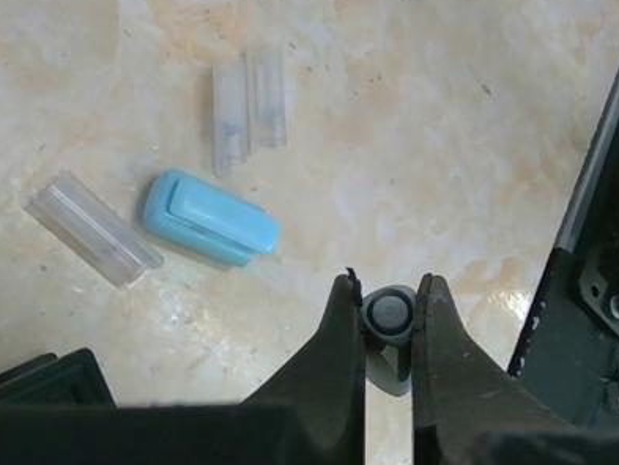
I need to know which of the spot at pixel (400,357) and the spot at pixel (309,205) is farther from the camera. The spot at pixel (309,205)
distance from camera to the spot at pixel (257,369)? About 26.0 centimetres
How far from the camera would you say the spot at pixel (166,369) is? About 24.2 centimetres
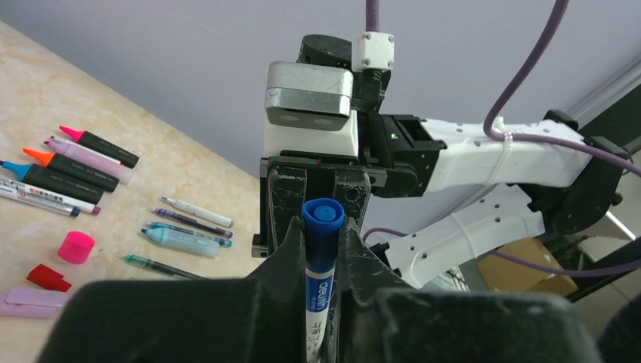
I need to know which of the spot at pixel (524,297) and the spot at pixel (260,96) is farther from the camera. The spot at pixel (260,96)
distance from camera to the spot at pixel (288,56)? About 60.4 centimetres
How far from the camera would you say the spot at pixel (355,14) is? About 57.0 centimetres
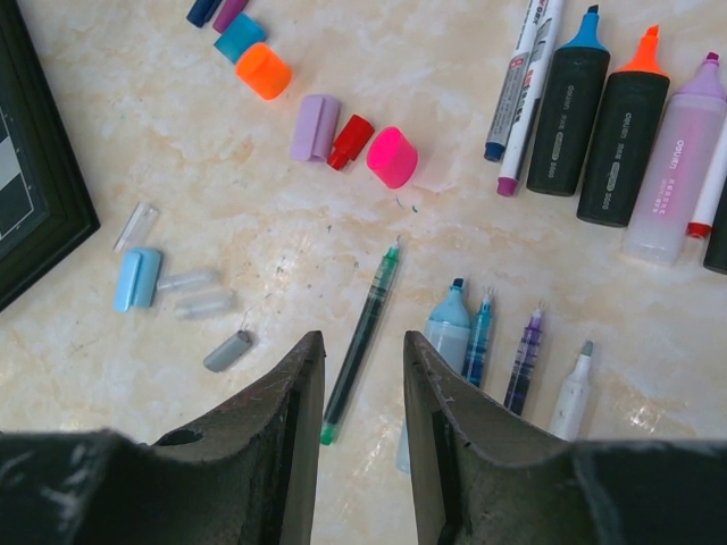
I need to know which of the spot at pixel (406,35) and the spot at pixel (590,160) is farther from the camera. The spot at pixel (406,35)
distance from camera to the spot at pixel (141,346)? About 34.2 centimetres
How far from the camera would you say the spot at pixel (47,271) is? About 38.9 centimetres
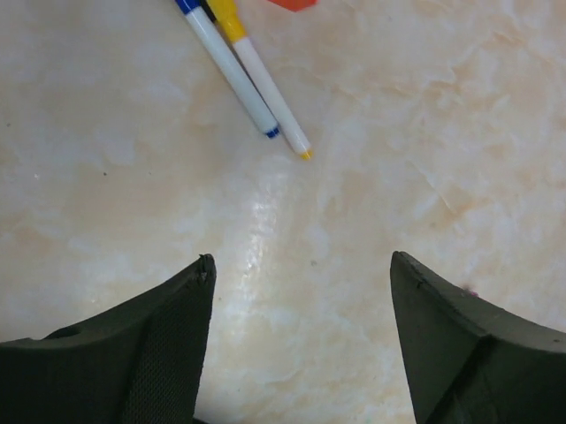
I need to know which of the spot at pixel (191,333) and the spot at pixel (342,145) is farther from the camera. The spot at pixel (342,145)
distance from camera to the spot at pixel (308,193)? About 23.6 centimetres
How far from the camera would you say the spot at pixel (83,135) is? About 18.3 centimetres
